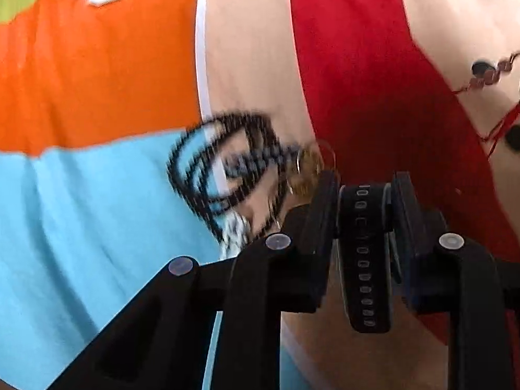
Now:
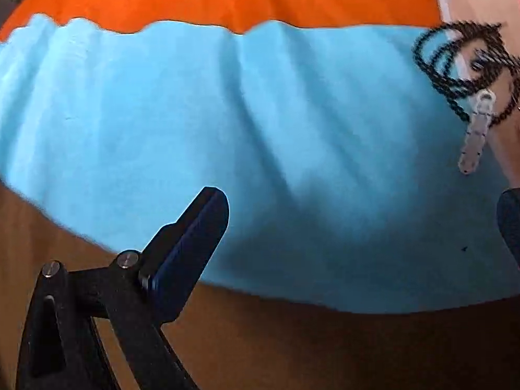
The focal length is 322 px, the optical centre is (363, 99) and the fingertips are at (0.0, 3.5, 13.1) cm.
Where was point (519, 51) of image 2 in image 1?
[296, 134]
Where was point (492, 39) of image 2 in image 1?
[259, 128]
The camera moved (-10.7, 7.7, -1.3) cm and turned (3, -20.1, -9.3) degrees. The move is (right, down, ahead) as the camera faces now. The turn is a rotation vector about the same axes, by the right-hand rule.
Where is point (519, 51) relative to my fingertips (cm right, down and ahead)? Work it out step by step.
Match in image 1: (296, 134)
Lens distortion: too large to triangulate
Depth ≈ 25.3 cm
Right of the camera ≈ 13.5 cm
Down from the camera ≈ -4.1 cm
Offset = (right, down, depth) - fingertips = (13.5, -4.1, 25.3) - (0.0, 3.5, 13.1) = (13.5, -7.6, 12.2) cm
Between the fingers? no
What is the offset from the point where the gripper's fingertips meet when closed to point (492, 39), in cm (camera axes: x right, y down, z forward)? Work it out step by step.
Match in image 1: (259, 128)
Lens distortion: too large to triangulate
Depth ≈ 25.1 cm
Right of the camera ≈ 10.8 cm
Down from the camera ≈ -5.0 cm
Offset = (right, down, depth) - fingertips = (10.8, -5.0, 25.1) - (0.0, 3.5, 13.1) = (10.8, -8.5, 12.0) cm
Between the fingers? no
